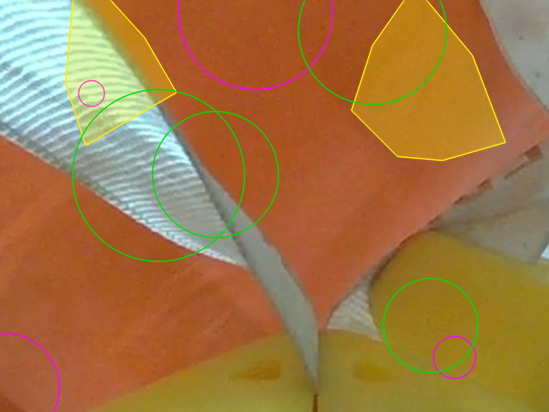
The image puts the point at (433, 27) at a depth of 5.9 inches.
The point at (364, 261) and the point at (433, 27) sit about 2.2 inches from each other.
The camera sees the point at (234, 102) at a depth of 5.1 inches.
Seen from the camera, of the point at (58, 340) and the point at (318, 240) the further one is the point at (318, 240).
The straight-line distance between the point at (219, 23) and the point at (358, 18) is 1.2 inches.
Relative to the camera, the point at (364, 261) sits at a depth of 6.8 inches.
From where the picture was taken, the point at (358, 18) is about 5.4 inches away.
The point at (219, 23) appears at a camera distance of 4.7 inches.
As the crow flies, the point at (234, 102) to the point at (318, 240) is 1.6 inches.
